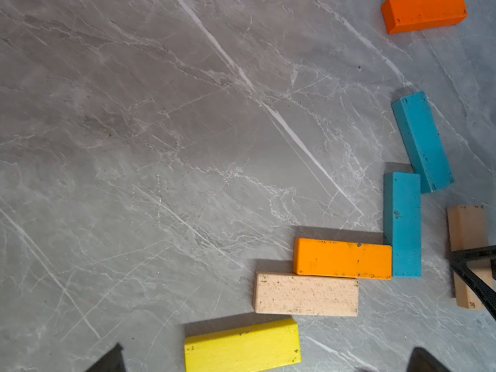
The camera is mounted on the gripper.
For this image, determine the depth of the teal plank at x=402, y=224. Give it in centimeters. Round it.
26 centimeters.
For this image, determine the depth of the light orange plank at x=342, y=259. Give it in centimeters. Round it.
24 centimeters.
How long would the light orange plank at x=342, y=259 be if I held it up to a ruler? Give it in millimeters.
89 millimeters.
